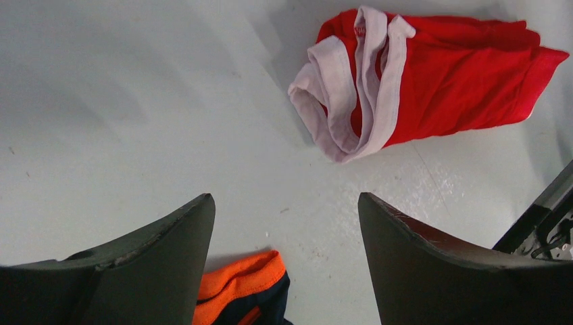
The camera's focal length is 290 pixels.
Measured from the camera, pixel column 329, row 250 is 254 millimetres away.
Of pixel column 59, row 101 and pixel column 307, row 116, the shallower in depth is pixel column 59, row 101.
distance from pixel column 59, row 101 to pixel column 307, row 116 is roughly 150 millimetres
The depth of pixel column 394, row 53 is 181 millimetres.
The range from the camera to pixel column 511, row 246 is 367 millimetres.
